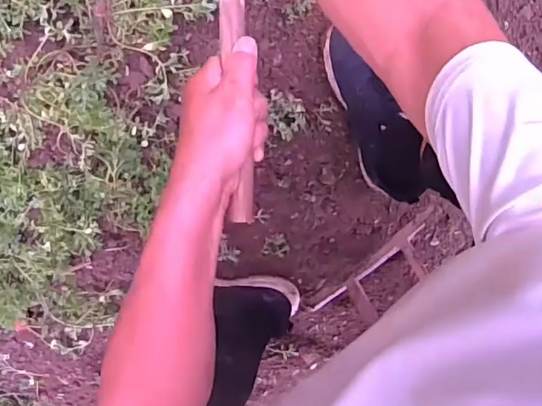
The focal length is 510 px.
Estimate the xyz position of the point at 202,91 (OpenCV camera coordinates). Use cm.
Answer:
(-5.3, -8.7, 38.8)

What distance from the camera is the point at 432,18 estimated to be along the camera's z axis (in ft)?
0.944

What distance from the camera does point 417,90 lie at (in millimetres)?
292

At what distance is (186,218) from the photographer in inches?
14.91

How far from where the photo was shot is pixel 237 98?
389 mm

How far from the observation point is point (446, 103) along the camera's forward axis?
0.257m

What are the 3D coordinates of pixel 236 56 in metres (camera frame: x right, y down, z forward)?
(-0.027, -0.119, 0.402)

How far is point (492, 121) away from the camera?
0.231m

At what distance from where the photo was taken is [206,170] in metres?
0.379

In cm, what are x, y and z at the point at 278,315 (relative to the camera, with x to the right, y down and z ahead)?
(1.5, 18.0, 80.3)

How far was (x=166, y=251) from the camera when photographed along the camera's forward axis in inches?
14.86

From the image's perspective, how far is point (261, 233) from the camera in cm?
82.9
